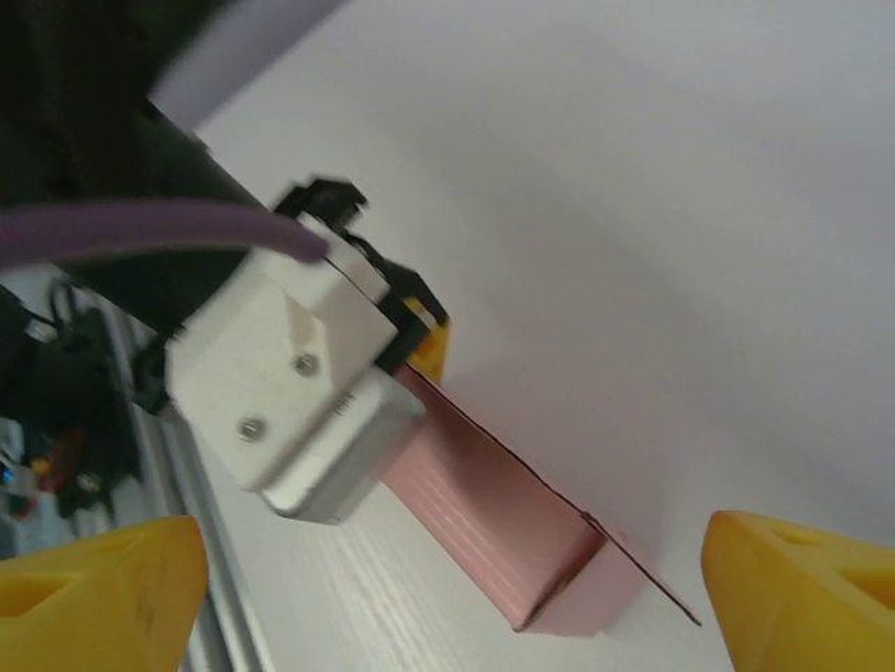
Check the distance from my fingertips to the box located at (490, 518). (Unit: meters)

0.079 meters

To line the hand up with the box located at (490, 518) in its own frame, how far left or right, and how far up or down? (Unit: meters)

right by 0.011 meters, down by 0.052 meters

